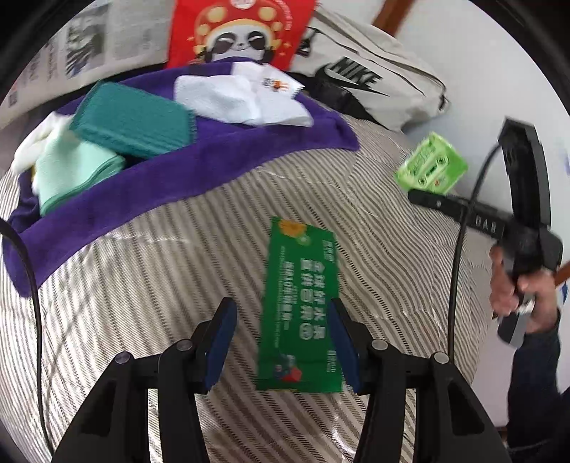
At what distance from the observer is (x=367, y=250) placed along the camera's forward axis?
18.8cm

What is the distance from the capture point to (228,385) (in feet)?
0.353

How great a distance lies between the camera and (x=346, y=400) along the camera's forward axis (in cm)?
12.0

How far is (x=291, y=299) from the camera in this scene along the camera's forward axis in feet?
0.468

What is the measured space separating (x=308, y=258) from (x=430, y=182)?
0.155m

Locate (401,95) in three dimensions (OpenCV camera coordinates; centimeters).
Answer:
(22.9, -28.8, 29.5)

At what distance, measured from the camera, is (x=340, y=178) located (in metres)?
0.223

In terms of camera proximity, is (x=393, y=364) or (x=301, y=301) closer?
(x=393, y=364)

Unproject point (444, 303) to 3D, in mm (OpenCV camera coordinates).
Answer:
(185, 63, 192)

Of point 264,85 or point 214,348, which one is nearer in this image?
point 214,348

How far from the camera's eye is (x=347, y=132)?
9.40 inches

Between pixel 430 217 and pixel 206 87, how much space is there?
0.327 m

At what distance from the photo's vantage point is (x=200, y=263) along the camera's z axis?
13.9 centimetres

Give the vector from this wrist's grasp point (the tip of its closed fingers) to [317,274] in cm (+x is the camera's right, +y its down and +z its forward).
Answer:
(2.7, -1.5, 2.8)

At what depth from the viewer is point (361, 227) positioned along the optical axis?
0.656 ft

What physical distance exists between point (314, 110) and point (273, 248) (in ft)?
0.615

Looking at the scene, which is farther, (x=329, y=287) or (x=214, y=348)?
(x=329, y=287)

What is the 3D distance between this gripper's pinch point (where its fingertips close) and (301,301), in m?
0.019

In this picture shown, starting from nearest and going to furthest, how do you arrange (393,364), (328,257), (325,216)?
(393,364) < (328,257) < (325,216)

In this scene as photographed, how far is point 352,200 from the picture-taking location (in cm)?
21.5

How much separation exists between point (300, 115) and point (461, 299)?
286 mm

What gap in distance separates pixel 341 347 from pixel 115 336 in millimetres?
131

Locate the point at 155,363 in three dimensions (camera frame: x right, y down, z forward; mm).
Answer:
(-50, 46, 67)

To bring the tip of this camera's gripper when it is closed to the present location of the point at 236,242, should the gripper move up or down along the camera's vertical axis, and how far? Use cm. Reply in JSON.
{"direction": "up", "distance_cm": 3.8}

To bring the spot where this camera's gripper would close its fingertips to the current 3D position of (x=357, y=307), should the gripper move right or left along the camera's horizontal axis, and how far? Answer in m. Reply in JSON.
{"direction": "right", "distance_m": 0.059}

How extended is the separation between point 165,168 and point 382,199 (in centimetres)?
22.3

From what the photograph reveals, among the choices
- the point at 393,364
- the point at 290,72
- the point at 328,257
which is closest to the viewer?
the point at 393,364
